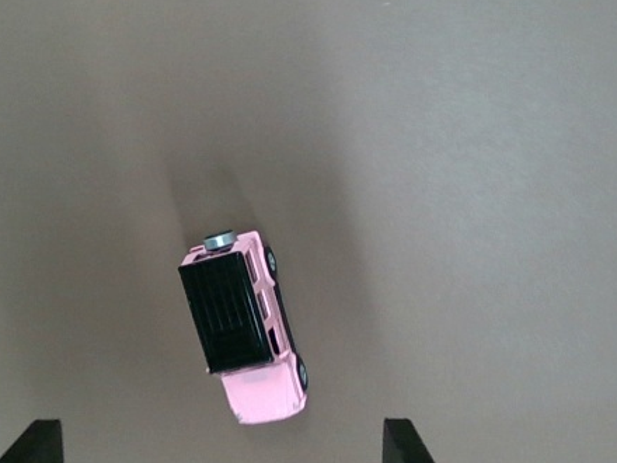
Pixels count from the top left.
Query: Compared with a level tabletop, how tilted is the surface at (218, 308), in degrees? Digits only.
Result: 2
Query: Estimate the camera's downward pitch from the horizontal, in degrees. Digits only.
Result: 79
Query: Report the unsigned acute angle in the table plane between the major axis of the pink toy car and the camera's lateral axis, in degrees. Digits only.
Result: 74
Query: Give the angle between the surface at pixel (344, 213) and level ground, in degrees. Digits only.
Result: 0
